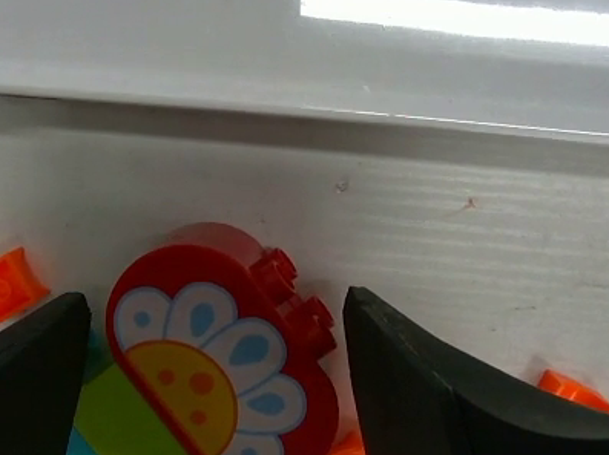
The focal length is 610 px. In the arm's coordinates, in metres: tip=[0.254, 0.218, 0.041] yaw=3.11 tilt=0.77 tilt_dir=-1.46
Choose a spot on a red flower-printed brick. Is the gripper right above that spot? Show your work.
Red flower-printed brick: pixel (226, 374)
Spot straight below the gripper: (214, 303)
Gap right in the picture ≈ 0.004 m
Gap up in the picture ≈ -0.013 m
Picture right, in the arm's axes = (cos(yaw), sin(yaw)) = (cos(3.11), sin(3.11)) = (-1.000, 0.032)
Picture up, in the arm's axes = (-sin(yaw), cos(yaw)) = (-0.032, -1.000)
Move = gap right · picture right + gap up · picture up = 0.004 · (-1.000, 0.032) + (-0.013) · (-0.032, -1.000) = (-0.004, 0.013) m
Goal = tip + move = (0.254, 0.218) + (-0.004, 0.013) = (0.250, 0.231) m
Distance to move = √((-0.004)² + 0.013²) = 0.014 m
Lined up (within 0.02 m)? 0.014 < 0.02, so yes
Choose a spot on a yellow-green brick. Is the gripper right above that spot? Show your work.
Yellow-green brick: pixel (126, 437)
Spot straight below the gripper: (214, 303)
Gap right in the picture ≈ -0.020 m
Gap up in the picture ≈ -0.030 m
Picture right, in the arm's axes = (cos(yaw), sin(yaw)) = (cos(3.11), sin(3.11)) = (-1.000, 0.032)
Picture up, in the arm's axes = (-sin(yaw), cos(yaw)) = (-0.032, -1.000)
Move = gap right · picture right + gap up · picture up = -0.020 · (-1.000, 0.032) + (-0.030) · (-0.032, -1.000) = (0.021, 0.029) m
Goal = tip + move = (0.254, 0.218) + (0.021, 0.029) = (0.275, 0.247) m
Distance to move = √(0.021² + 0.029²) = 0.036 m
Lined up (within 0.02 m)? 0.036 ≥ 0.02, so no
